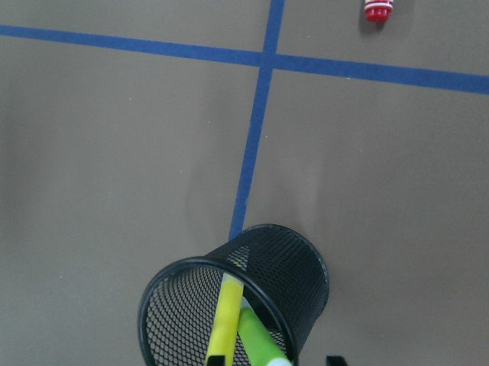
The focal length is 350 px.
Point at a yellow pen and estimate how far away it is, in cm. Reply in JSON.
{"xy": [223, 321], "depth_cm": 19.2}
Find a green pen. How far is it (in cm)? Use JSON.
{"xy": [256, 338], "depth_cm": 18.1}
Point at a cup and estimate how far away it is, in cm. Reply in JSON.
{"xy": [298, 267], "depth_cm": 21.3}
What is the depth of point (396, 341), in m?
0.23
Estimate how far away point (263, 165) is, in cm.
25.7
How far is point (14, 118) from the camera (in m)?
0.36
